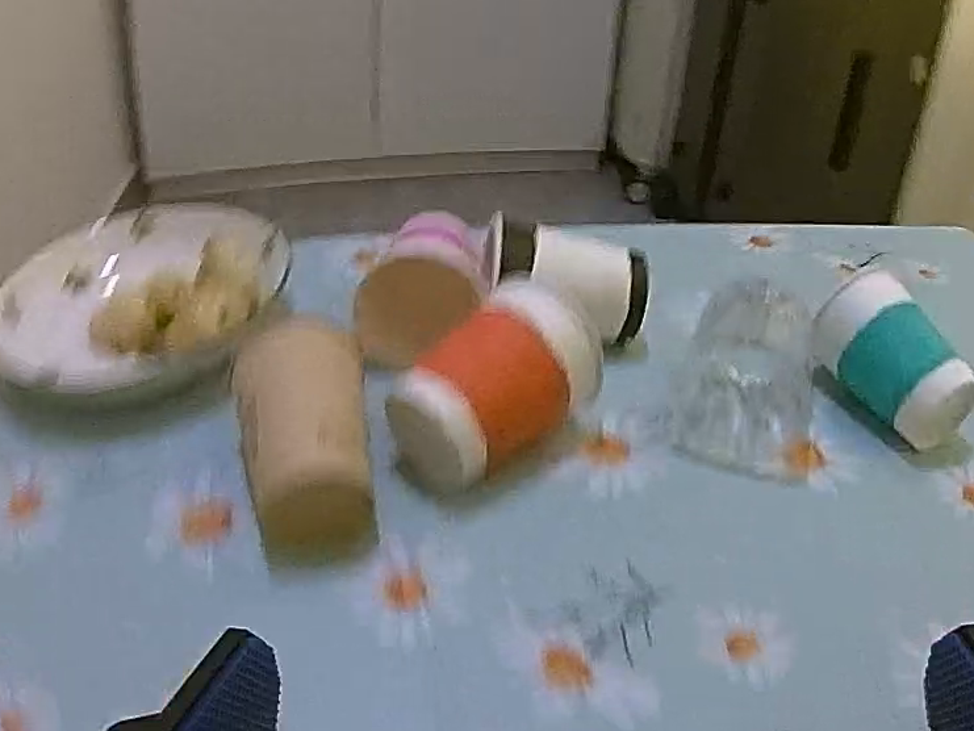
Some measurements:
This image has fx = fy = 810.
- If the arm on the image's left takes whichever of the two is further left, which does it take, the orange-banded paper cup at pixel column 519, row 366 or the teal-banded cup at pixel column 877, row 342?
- The orange-banded paper cup.
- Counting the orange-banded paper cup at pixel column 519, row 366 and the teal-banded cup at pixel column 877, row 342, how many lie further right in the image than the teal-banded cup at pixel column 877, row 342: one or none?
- None.
